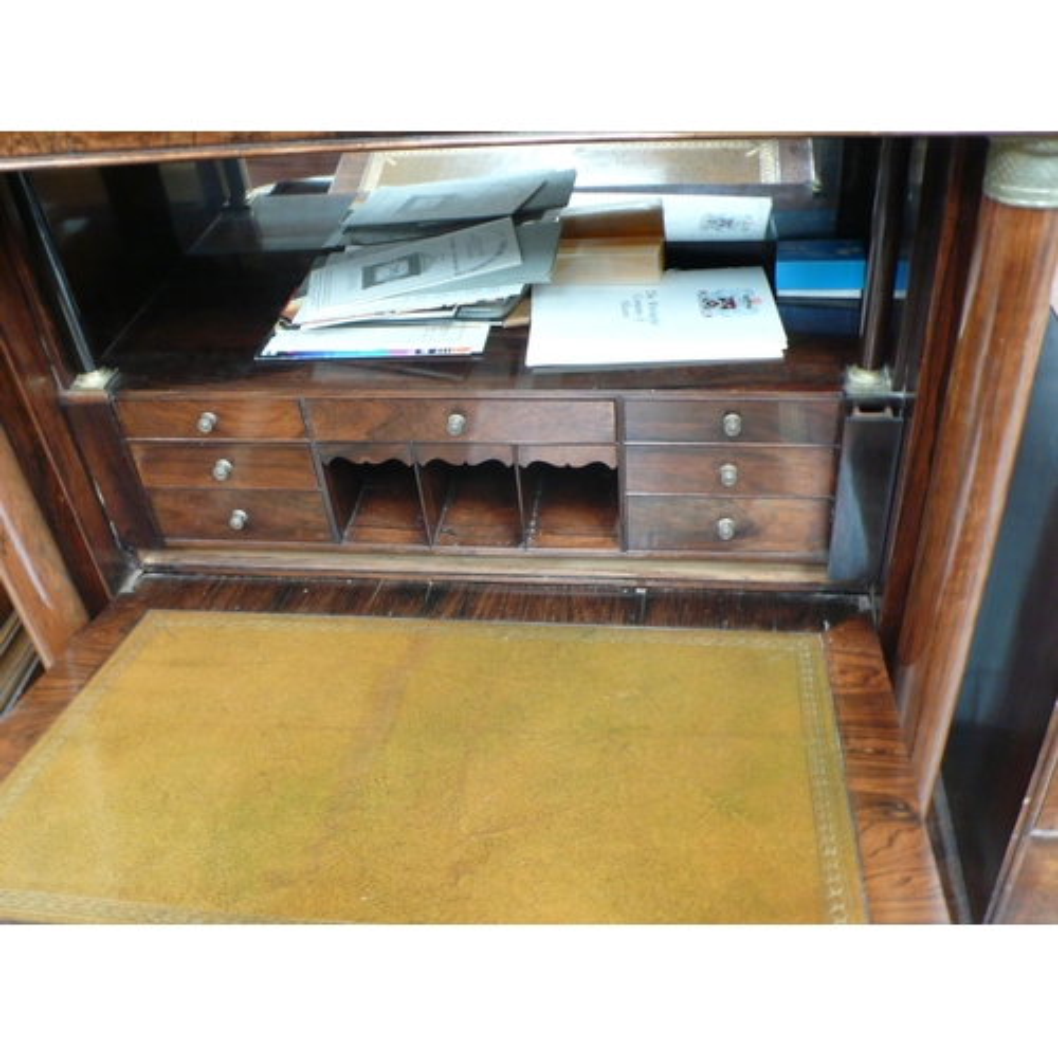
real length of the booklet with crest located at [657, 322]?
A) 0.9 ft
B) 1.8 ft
A
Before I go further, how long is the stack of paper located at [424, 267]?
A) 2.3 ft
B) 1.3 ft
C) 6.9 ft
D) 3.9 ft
B
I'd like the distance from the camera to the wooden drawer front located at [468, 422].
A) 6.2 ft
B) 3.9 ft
A
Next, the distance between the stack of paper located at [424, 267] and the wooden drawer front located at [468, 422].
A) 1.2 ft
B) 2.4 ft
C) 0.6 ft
C
